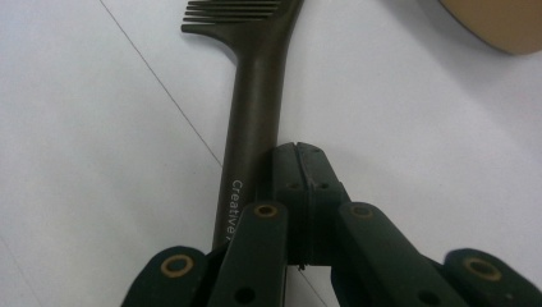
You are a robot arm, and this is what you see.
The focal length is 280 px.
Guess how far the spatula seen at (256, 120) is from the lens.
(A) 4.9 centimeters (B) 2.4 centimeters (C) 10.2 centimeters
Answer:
C
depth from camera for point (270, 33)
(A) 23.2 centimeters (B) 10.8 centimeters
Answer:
B
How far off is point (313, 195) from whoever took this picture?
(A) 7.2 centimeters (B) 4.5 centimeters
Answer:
A
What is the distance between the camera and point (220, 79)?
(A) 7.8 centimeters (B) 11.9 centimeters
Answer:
B
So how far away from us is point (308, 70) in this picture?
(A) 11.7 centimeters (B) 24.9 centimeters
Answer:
A
